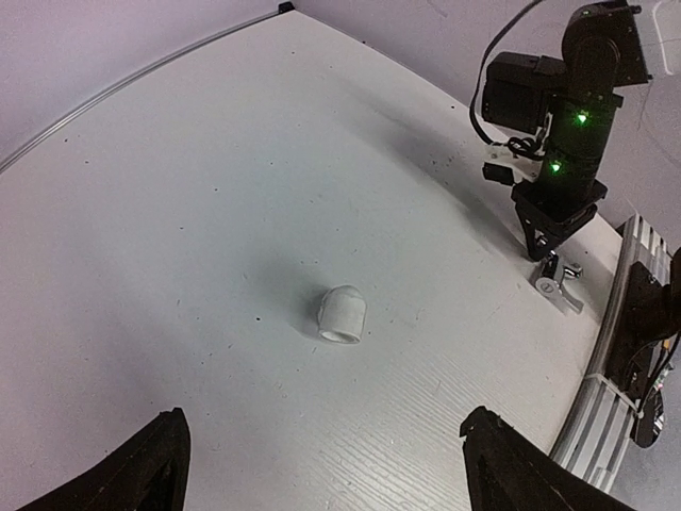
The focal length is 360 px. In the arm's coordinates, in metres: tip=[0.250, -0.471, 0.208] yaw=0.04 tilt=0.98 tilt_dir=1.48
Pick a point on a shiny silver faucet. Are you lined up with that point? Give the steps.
Shiny silver faucet: at (558, 281)
Going straight down, the gripper lands at: (286, 437)
Offset right in the image: about 0.298 m
Offset up in the image: about 0.145 m
Image right, in the arm's axes = (cos(yaw), sin(yaw)) = (cos(0.04), sin(0.04)) = (0.999, 0.040)
Image up, in the arm's axes = (-sin(yaw), cos(yaw)) = (-0.040, 0.999)
Move = offset right * image right + offset up * image up = 0.298 * (0.999, 0.040) + 0.145 * (-0.040, 0.999) = (0.292, 0.157) m
New position = tip + move = (0.250, -0.471) + (0.292, 0.157) = (0.542, -0.314) m
Length of the move = sqrt(0.292^2 + 0.157^2) = 0.332 m
Lined up (within 0.02 m)? 0.332 >= 0.02, so no
